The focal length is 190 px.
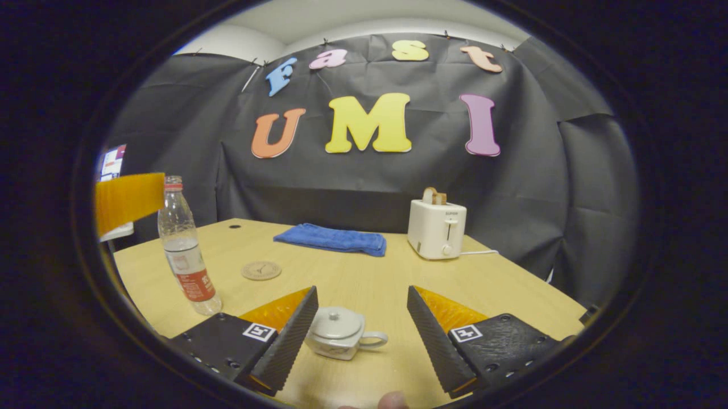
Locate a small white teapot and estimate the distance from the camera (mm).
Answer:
(340,335), 123 mm

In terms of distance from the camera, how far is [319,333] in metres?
0.12

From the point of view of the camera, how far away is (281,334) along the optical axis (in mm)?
66

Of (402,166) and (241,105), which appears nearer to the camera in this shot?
(402,166)

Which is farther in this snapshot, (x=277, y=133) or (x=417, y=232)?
(x=277, y=133)

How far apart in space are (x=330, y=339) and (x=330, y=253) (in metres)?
0.38

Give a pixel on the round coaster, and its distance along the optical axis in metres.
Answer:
(261,270), 0.330 metres

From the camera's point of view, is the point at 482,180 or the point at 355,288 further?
the point at 482,180

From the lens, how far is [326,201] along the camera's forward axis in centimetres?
73.0

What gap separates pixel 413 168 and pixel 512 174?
0.41 meters

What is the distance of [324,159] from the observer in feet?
2.36

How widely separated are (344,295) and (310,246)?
0.27 meters

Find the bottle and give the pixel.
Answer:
[183,250]

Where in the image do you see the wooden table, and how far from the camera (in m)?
(483, 284), 0.298 m

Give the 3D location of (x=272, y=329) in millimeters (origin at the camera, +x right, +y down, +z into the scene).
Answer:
(-50, 72, 65)

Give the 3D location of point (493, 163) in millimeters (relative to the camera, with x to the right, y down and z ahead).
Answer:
(486, -204, 546)

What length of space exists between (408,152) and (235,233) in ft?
2.53

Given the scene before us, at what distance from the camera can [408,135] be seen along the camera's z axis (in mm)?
627

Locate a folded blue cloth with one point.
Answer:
[333,238]

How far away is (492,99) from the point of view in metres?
0.47

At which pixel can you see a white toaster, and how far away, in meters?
(437,228), 0.436 meters

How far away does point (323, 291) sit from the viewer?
11.58 inches

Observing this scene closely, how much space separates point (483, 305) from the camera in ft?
0.74
